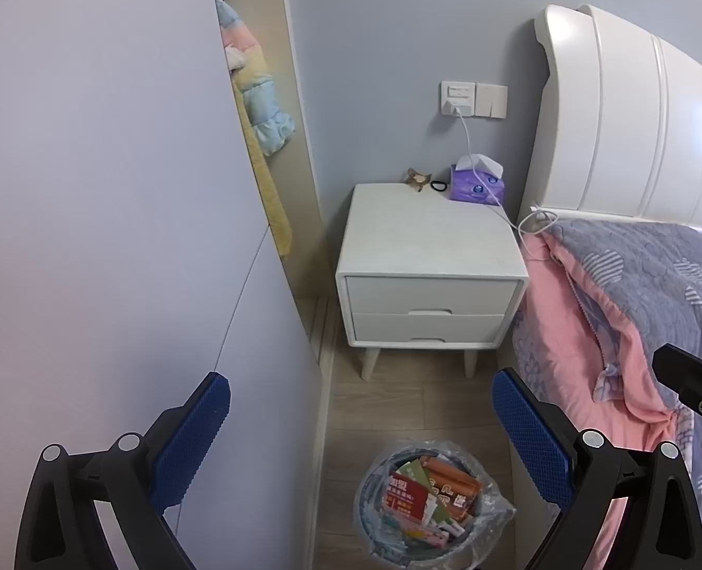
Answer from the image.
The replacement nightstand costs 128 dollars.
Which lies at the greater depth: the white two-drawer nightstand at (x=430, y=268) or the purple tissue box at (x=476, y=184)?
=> the purple tissue box
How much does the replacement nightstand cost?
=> It costs 128 dollars.
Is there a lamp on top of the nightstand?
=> No, there isn't.
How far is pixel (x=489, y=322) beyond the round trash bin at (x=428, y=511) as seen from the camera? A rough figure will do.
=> 22 cm
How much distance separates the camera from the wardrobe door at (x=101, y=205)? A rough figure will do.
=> 18 cm
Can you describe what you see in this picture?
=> A bedroom corner with a white nightstand between a pale wardrobe and a bed with pink and grey bedding, and a lined bin of trash on the floor.
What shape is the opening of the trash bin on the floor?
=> Round
